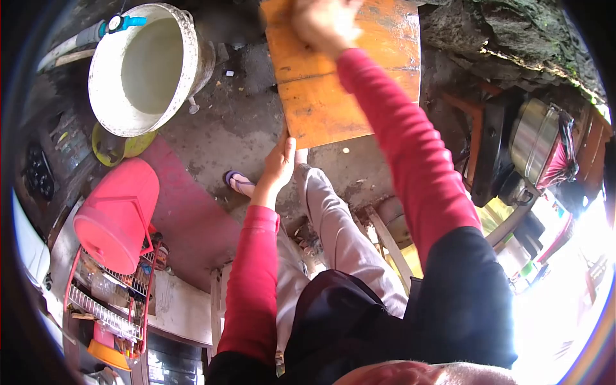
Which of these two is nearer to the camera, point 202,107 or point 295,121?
point 295,121

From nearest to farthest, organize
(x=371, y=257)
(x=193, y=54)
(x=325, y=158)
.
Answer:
1. (x=193, y=54)
2. (x=371, y=257)
3. (x=325, y=158)

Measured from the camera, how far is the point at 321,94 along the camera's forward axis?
0.341 metres

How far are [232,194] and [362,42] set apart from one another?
2.825 feet

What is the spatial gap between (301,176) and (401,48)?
59.3cm

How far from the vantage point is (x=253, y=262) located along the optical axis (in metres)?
0.311

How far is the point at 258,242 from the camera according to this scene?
326mm

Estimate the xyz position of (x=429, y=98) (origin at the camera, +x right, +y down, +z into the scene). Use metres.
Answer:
(0.602, -0.469, 0.859)

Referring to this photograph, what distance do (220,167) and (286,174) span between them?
0.590 m

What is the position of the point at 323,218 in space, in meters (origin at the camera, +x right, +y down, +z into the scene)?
(0.021, 0.101, 0.610)

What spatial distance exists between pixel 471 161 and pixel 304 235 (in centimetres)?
105.0

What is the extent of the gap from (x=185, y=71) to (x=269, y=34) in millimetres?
172

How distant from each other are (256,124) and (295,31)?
57.8cm

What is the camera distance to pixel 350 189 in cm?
113.6

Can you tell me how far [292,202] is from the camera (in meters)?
1.095

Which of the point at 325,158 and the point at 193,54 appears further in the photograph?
the point at 325,158

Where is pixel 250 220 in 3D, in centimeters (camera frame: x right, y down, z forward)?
(-12.4, 6.5, 35.3)

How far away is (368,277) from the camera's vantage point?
43.6 cm

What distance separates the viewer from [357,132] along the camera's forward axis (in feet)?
1.338

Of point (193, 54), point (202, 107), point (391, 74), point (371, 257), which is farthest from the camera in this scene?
point (202, 107)

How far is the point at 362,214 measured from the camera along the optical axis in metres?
1.266

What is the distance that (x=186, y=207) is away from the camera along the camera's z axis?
2.910ft
